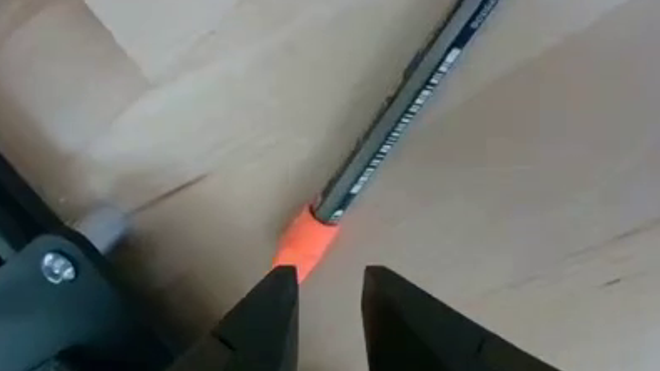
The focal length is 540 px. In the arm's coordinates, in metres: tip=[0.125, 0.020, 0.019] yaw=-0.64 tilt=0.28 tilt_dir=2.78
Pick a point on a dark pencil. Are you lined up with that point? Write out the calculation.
Dark pencil: at (440, 64)
Where the gripper would land: (354, 217)
Offset right in the image ~ 0.018 m
Offset up in the image ~ 0.042 m
Image right, in the arm's axes = (cos(yaw), sin(yaw)) = (cos(-0.64), sin(-0.64)) = (0.802, -0.597)
Image up, in the arm's axes = (-sin(yaw), cos(yaw)) = (0.597, 0.802)
Move = offset right * image right + offset up * image up = 0.018 * (0.802, -0.597) + 0.042 * (0.597, 0.802) = (0.040, 0.023) m
Target = tip + move = (0.125, 0.020) + (0.040, 0.023) = (0.165, 0.043) m
Distance to move = sqrt(0.040**2 + 0.023**2) = 0.046 m
Lined up (within 0.02 m)? 0.046 >= 0.02, so no
